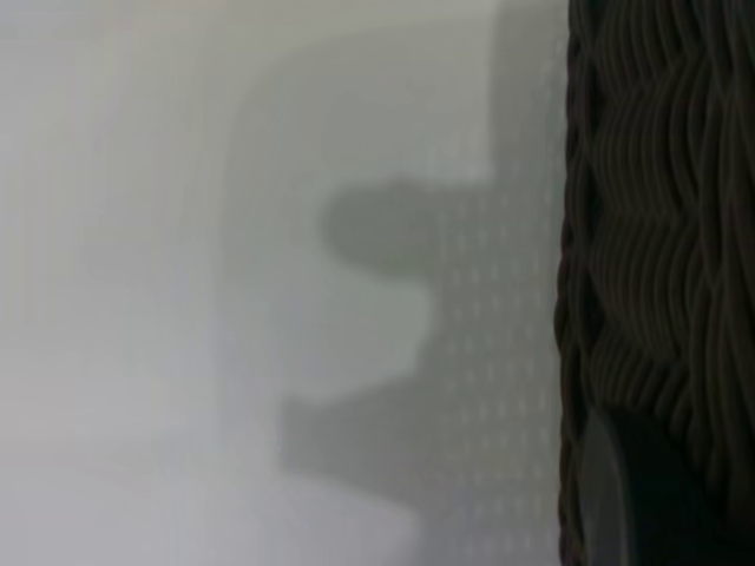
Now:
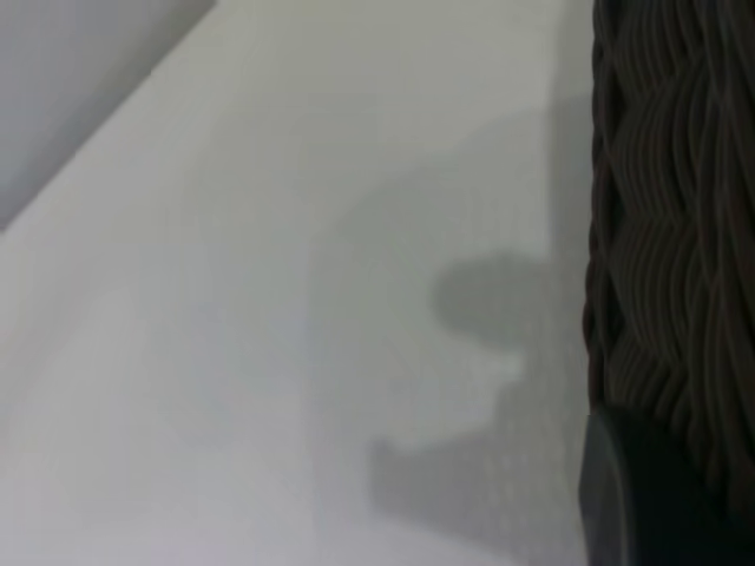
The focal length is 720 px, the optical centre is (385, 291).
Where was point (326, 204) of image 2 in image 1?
[259, 49]
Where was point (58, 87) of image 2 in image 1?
out of view
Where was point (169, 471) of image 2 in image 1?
[34, 311]
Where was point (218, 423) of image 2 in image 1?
[99, 269]
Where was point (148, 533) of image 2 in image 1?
[1, 374]
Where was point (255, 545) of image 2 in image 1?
[121, 403]
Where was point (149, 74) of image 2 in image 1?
out of view
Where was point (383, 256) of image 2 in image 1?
[313, 119]
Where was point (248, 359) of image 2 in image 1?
[143, 204]
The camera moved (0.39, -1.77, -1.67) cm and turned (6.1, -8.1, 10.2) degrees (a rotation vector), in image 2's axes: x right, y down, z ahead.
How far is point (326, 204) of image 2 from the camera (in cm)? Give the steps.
In image 1: (259, 49)
Lens distortion: small
Corrected for the turn = (259, 49) rotated by (-6.1, 8.1, -10.2) degrees = (331, 151)
Disparity in y = 151 − 204 = -53 px
Pixels from centre = 151 − 291 = -140 px
Depth = (focal length × move down − pixels from centre × move ahead) ÷ disparity = (720 × (-1.77) − (-140) × (-1.67)) ÷ (-53) = (-1274.4 − 233.8) ÷ (-53) = -1508.2 ÷ (-53) = 28.5 cm
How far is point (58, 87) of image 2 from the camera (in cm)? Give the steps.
In image 1: out of view, so can't triangulate
Estimated depth ≈ 32.7 cm
